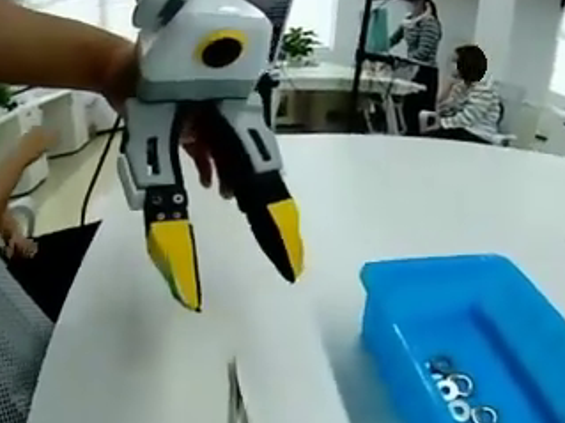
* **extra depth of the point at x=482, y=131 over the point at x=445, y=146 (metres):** 1.19
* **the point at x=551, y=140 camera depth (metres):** 2.61
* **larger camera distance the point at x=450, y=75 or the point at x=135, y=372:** point at x=450, y=75
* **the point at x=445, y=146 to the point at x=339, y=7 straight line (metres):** 3.74
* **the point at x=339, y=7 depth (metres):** 3.78
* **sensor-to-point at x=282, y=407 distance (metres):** 0.19
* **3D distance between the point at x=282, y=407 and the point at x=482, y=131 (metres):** 2.18
